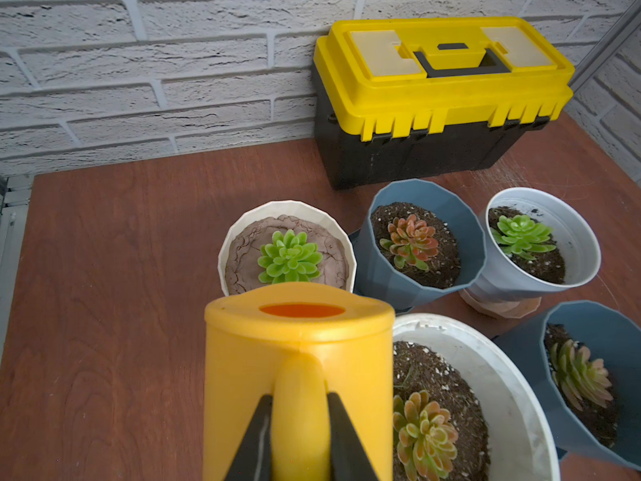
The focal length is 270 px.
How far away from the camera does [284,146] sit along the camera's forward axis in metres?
0.535

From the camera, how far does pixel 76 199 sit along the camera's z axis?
0.410 metres

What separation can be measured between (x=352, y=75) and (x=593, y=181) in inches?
22.99

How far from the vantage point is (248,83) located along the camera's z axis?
1.488 ft

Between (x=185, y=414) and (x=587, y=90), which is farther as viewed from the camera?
(x=587, y=90)

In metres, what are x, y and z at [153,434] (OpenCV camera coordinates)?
(-0.191, 0.206, 0.290)

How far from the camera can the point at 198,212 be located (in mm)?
434

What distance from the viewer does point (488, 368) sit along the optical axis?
254 millimetres

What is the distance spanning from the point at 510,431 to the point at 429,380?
0.068 metres

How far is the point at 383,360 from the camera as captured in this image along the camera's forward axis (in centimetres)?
9.7

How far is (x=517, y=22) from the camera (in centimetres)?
46.7

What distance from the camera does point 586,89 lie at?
0.706 m

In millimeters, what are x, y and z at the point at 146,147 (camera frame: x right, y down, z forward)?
(-318, -158, 478)

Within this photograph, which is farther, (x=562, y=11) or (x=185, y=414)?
(x=562, y=11)

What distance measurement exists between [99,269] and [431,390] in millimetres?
445

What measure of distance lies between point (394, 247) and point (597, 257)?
9.14 inches

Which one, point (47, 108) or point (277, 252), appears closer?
point (277, 252)

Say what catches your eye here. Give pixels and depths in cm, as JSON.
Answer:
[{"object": "green succulent", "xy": [289, 258], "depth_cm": 27.9}]
